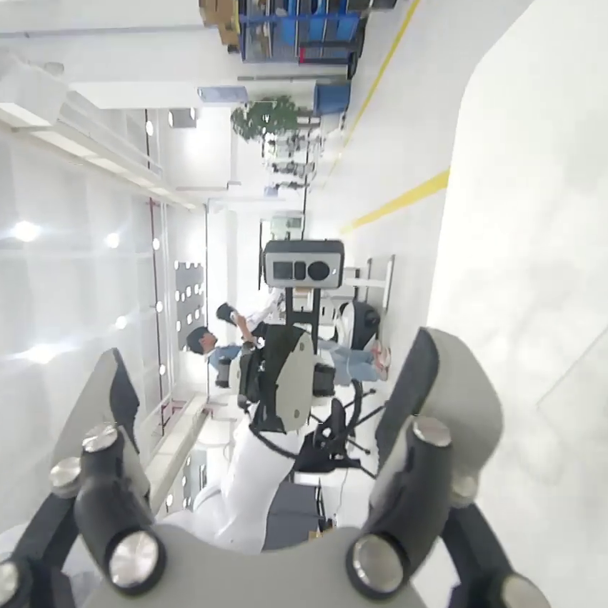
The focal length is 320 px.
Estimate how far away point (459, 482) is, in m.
0.072
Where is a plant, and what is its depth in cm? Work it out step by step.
Pixel: (268, 116)
Edge pixels: (232, 128), (300, 108)
Span in pixels = √((300 − 232)² + (128 − 108)²) = 71 px
Actual span ≈ 118.9 cm
Distance = focal length × actual span ÷ span in pixels = 320 × 118.9 ÷ 71 = 535.9 cm
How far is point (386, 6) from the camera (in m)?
2.886
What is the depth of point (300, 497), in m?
4.648
